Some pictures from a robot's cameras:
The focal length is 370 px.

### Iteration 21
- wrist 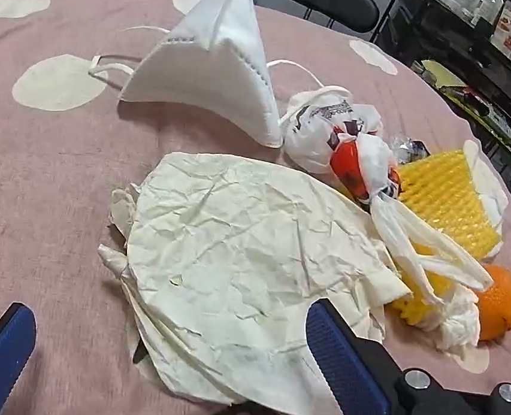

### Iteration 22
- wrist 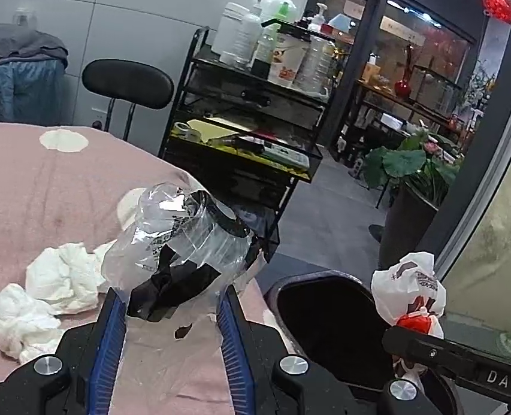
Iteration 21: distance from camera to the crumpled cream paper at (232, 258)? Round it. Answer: 0.15 m.
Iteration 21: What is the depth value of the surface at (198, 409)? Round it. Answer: 0.11 m.
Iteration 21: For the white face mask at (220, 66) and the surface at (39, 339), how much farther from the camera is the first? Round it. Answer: 0.06 m.
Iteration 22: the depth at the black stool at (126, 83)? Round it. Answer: 1.06 m.
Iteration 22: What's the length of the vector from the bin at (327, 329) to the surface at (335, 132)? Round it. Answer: 4.16 m.
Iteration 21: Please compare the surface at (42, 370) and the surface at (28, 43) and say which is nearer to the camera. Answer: The surface at (42, 370).
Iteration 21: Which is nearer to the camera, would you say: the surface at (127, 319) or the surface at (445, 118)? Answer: The surface at (127, 319).
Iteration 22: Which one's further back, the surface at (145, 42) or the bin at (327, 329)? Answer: The surface at (145, 42).
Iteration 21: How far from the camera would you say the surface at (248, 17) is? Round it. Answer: 0.18 m.
